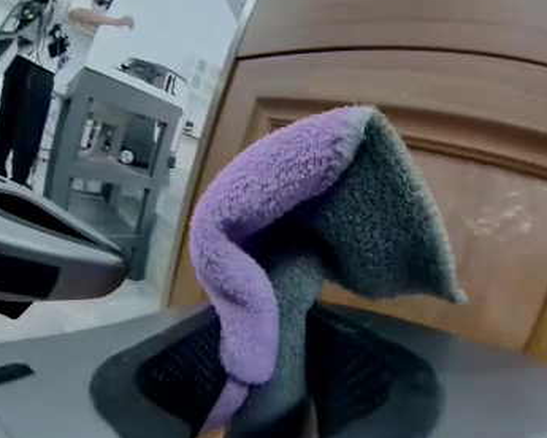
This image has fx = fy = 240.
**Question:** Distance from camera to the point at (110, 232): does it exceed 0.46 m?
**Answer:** yes

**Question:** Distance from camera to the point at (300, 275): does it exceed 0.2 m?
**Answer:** no

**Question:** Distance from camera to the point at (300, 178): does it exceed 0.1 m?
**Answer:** no

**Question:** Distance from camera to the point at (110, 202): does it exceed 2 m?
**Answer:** no

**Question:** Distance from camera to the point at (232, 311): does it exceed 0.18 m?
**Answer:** no

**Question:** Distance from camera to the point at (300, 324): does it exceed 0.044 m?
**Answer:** yes

